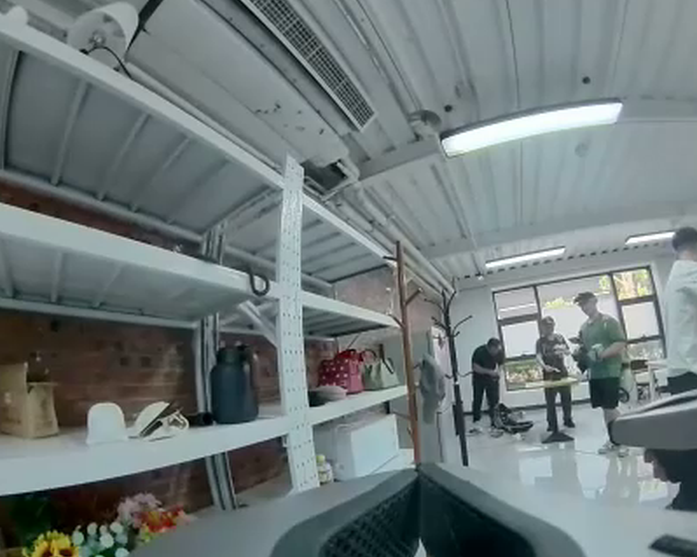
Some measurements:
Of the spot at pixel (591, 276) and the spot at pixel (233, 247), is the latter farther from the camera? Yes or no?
No
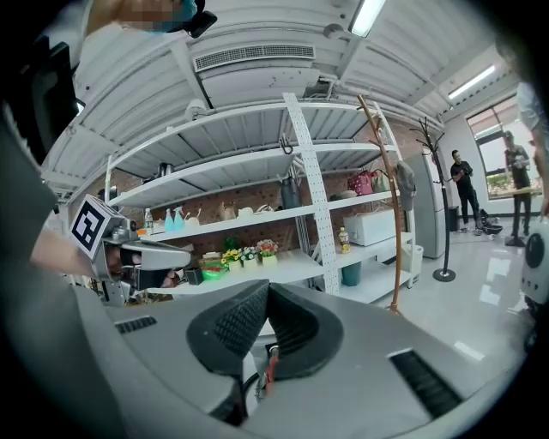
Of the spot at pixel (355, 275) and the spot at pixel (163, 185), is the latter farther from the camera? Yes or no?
No
